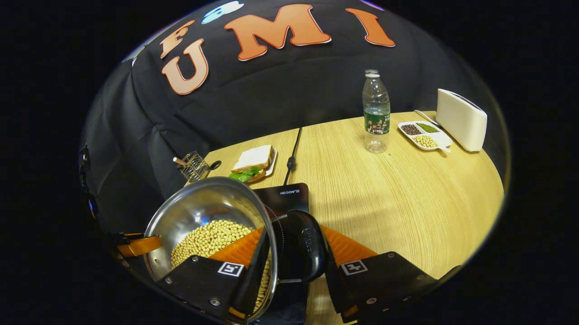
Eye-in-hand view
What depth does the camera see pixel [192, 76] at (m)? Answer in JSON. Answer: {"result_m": 0.375}
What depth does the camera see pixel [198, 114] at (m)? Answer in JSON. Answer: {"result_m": 0.520}
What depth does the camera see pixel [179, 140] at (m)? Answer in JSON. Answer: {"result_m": 0.589}
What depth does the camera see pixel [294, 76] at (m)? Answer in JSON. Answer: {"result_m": 0.431}
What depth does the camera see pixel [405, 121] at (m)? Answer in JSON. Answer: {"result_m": 0.360}
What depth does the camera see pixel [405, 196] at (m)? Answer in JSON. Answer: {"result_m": 0.194}
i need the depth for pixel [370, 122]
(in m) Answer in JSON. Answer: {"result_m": 0.261}
